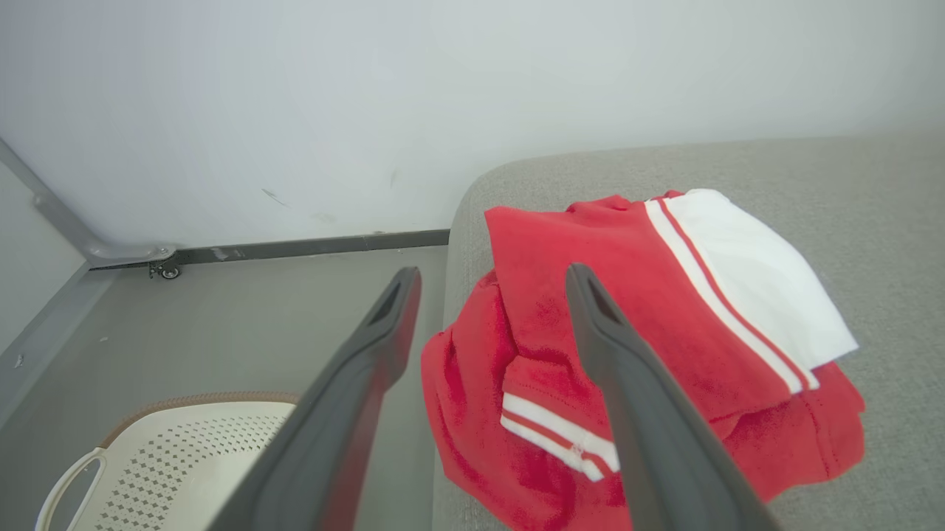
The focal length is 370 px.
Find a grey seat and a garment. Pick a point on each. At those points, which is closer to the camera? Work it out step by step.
Grey seat: at (844, 192), depth ≈ 33.1 cm
Garment: at (713, 286), depth ≈ 17.3 cm
Comparison: 17.3 < 33.1
Closer: garment
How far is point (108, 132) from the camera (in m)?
0.664
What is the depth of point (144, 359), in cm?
73.1
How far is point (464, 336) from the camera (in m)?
0.219
